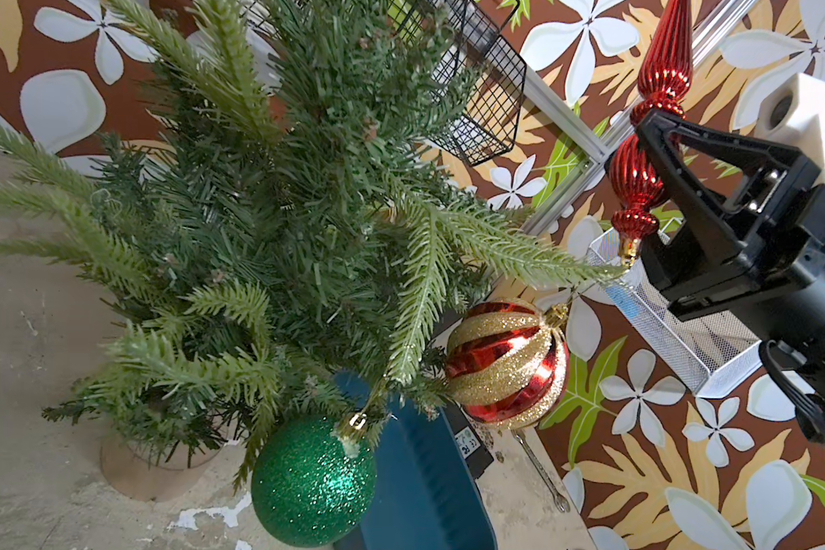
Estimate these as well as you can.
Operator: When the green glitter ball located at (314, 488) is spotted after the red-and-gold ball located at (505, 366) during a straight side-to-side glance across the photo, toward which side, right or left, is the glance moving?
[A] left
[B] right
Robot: [A] left
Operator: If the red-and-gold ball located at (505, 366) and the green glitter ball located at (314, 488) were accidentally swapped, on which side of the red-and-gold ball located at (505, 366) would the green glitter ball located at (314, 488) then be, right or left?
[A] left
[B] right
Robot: [B] right
